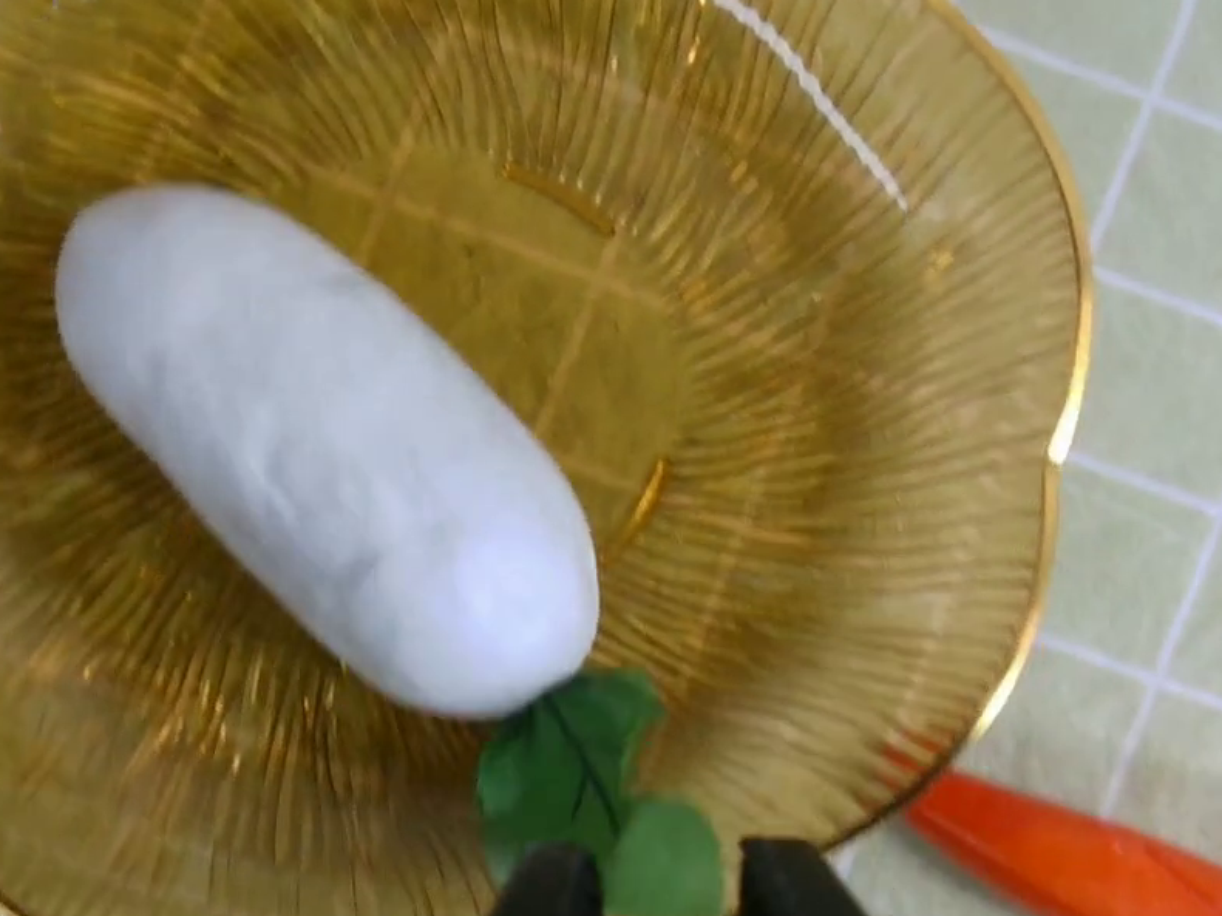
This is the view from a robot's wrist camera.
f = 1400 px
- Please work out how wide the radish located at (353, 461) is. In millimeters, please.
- 56 mm
